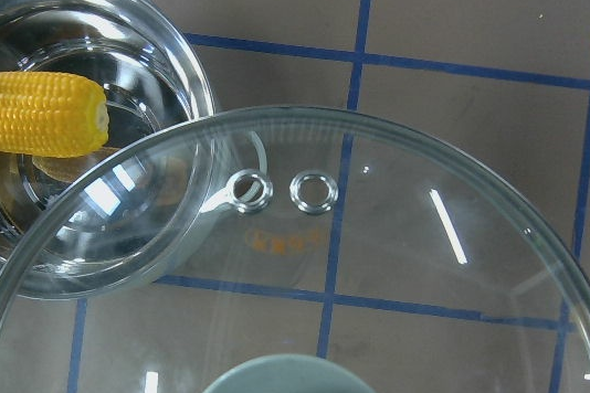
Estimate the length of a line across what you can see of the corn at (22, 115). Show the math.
Real size ≈ 4.9 cm
Edges: (22, 72), (22, 152)
Size in pixels = 152 − 72 = 80 px
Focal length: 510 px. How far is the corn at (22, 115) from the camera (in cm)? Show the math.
Distance = focal length × real size ÷ size in pixels = 510 × 4.9 ÷ 80 = 31.2 cm
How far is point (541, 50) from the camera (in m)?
0.496
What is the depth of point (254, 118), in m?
0.191
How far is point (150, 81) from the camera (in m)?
0.443
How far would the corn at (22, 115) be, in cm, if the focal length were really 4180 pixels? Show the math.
Distance = focal length × real size ÷ size in pixels = 4180 × 4.9 ÷ 80 = 256.0 cm
